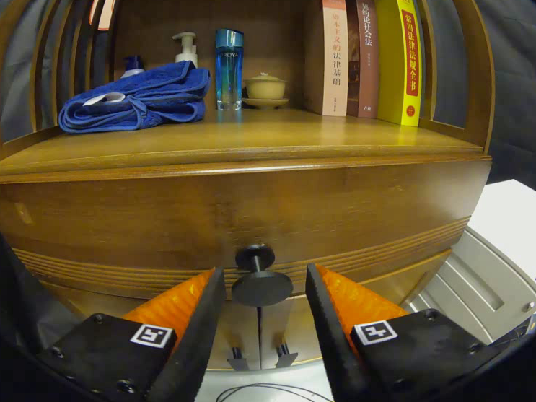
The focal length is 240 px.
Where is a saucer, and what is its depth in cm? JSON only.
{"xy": [266, 104], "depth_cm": 38.8}
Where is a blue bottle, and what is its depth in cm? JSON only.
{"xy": [228, 80], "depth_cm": 38.7}
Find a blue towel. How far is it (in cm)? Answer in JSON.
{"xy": [164, 91], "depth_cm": 21.9}
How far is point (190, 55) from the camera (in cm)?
36.4
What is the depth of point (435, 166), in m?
0.16
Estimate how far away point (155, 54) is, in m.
0.38
